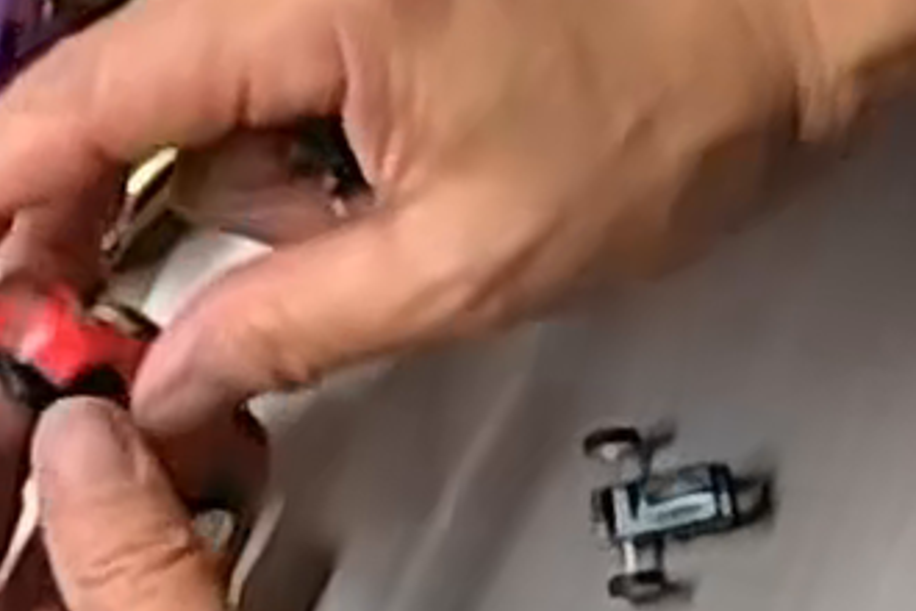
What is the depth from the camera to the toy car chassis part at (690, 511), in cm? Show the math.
Edge pixels: (590, 510), (773, 510)
Real span across the line of sight: about 3.5 cm
Apparent span = 773 - 590 = 183 px
Focal length: about 2090 px
Depth = focal length * real span / apparent span = 2090 * 3.5 / 183 = 40.0 cm
